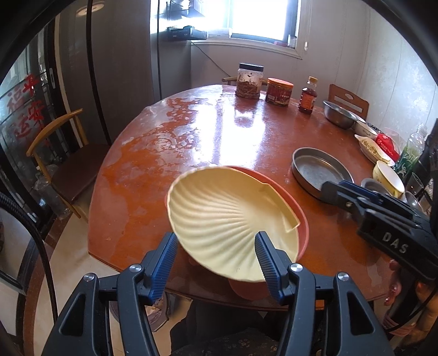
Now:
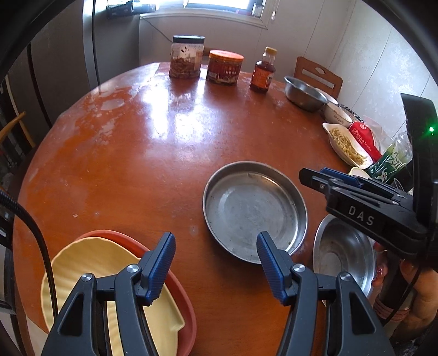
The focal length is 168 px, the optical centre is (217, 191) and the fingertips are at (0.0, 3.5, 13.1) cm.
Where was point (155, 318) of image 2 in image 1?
[272, 225]
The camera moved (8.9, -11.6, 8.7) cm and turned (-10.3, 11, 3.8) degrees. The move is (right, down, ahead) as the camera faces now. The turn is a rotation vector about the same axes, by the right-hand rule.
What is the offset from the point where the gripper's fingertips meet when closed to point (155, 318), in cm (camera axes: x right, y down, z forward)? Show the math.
In image 1: (272, 225)
Lens distortion: too large to triangulate
Estimated depth: about 12.0 cm
Right of the camera: about -6.0 cm
Down from the camera: about 12.3 cm
Offset = (right, down, depth) - fingertips = (-6.0, 12.3, 12.0) - (0.0, 3.5, 13.1) = (-6.0, 8.8, -1.1) cm
Between the fingers? no
